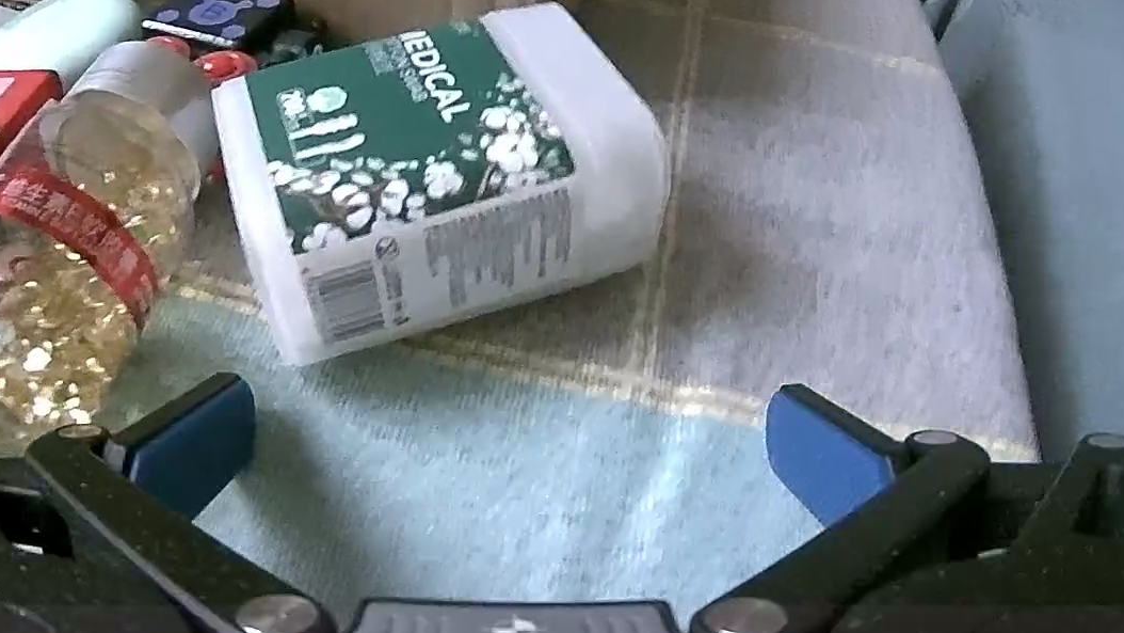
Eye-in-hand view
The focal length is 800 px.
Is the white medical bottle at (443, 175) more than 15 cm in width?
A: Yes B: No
B
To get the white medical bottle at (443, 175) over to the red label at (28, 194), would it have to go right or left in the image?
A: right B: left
B
